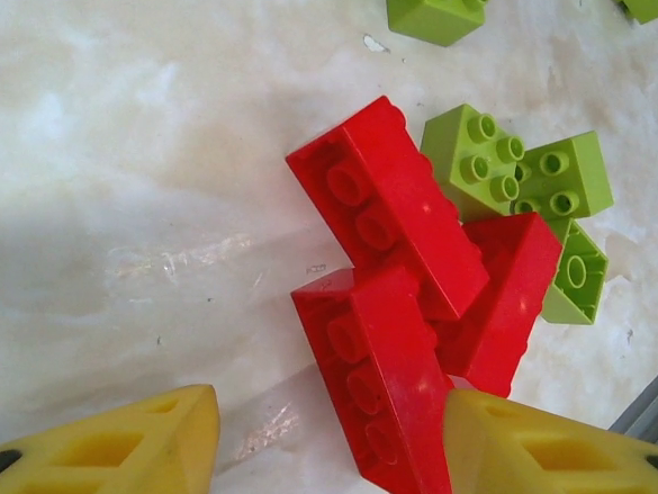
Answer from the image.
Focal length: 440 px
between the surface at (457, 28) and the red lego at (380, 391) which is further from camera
surface at (457, 28)

